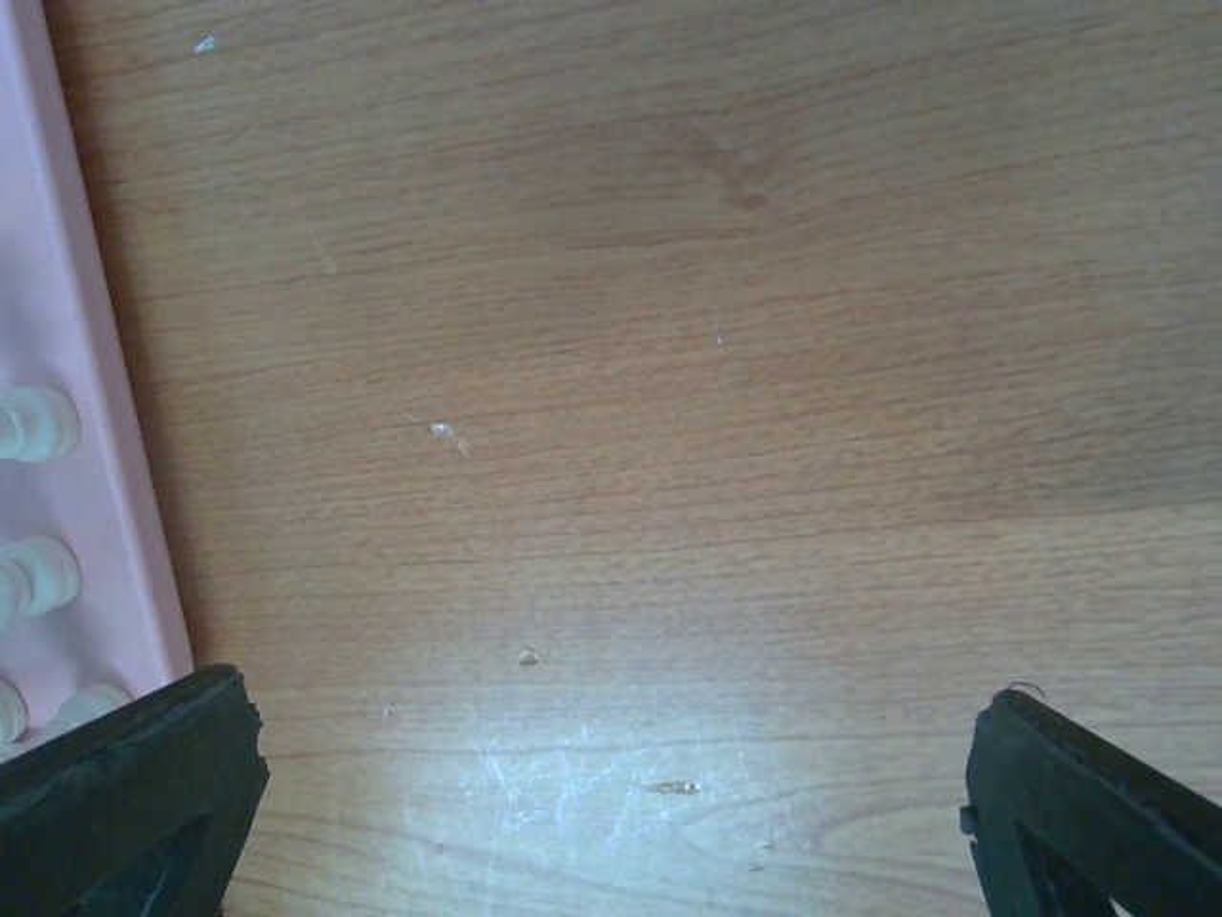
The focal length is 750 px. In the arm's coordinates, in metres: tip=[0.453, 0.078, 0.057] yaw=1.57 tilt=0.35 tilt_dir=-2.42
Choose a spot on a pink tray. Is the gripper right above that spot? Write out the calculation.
Pink tray: pixel (121, 635)
Where the gripper would land: (678, 597)
Error right in the image ≈ -0.127 m
Error up in the image ≈ -0.021 m
Image right, in the arm's axes = (cos(yaw), sin(yaw)) = (cos(1.57), sin(1.57)) = (0.001, 1.000)
Image up, in the arm's axes = (-sin(yaw), cos(yaw)) = (-1.000, 0.001)
Move = error right × image right + error up × image up = -0.127 × (0.001, 1.000) + (-0.021) × (-1.000, 0.001) = (0.021, -0.127) m
Target = tip + move = (0.453, 0.078) + (0.021, -0.127) = (0.474, -0.049) m
Length of the move = √(0.021² + (-0.127)²) = 0.129 m
Lined up (within 0.02 m)? 0.129 ≥ 0.02, so no
